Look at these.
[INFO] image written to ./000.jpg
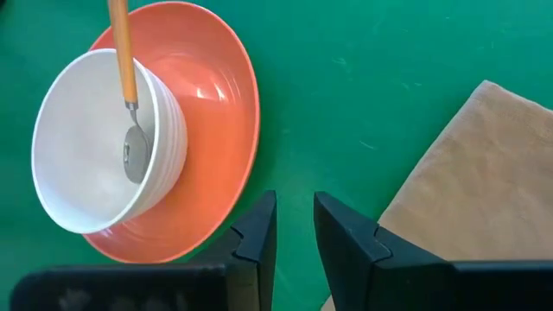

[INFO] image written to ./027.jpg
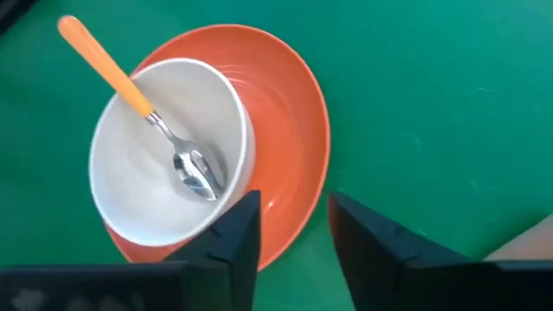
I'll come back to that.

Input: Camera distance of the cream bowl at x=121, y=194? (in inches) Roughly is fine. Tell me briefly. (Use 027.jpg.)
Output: About 10 inches from the camera.
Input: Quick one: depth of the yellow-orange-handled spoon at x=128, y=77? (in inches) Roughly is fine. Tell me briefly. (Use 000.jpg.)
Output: About 8 inches.
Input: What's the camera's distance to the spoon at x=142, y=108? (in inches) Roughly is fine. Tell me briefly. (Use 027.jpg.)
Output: The depth is 9 inches.
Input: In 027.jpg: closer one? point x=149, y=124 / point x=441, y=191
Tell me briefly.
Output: Looks like point x=441, y=191.
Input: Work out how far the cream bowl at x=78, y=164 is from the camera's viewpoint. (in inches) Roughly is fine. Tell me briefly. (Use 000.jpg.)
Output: That's 10 inches.
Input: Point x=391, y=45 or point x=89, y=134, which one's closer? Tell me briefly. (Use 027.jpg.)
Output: Going with point x=391, y=45.
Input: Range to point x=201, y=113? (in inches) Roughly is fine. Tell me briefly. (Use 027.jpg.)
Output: About 10 inches.
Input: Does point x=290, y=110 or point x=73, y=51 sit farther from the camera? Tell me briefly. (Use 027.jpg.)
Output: Point x=73, y=51.
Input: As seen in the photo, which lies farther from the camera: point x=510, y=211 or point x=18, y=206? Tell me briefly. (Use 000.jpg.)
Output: Point x=18, y=206 is deeper.
